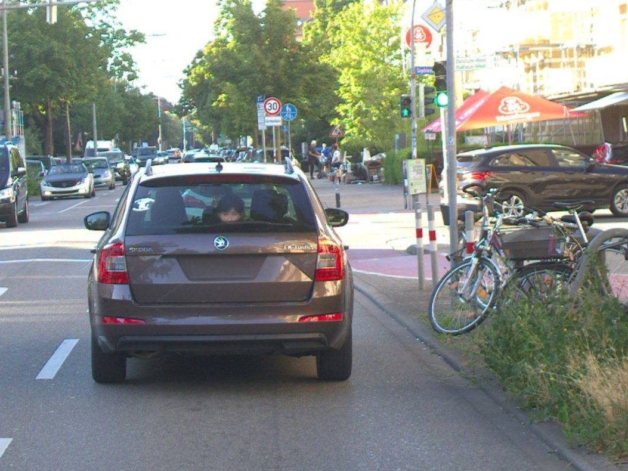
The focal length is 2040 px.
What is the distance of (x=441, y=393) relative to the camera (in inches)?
517

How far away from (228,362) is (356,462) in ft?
7.93

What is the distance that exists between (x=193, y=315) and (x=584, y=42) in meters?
63.6

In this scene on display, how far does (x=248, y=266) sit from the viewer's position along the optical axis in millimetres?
12328

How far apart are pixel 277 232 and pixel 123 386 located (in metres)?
1.45

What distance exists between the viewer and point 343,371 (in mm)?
13081

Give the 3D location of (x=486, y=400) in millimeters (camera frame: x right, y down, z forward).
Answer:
(1063, 1015, 12717)

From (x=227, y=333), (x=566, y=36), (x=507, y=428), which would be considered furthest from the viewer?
(x=566, y=36)

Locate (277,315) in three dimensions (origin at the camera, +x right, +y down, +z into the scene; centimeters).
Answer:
(-22, 48, 1230)

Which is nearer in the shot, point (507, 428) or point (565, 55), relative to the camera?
point (507, 428)

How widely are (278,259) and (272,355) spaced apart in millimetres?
575

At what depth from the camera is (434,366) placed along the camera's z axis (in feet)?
48.5

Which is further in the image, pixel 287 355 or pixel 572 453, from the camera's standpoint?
pixel 287 355

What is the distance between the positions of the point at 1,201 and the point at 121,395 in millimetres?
31424

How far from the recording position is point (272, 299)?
12.3 metres

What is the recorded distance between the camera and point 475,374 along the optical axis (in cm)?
1427

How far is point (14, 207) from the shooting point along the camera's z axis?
44.3 m

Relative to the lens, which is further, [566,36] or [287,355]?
[566,36]

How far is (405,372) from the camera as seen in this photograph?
14384 mm

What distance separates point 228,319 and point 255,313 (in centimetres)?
17

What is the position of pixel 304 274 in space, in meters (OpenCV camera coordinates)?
(-0.06, 0.24, 12.42)

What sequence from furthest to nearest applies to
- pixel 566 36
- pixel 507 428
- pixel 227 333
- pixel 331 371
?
1. pixel 566 36
2. pixel 331 371
3. pixel 227 333
4. pixel 507 428

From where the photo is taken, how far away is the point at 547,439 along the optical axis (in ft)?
36.0
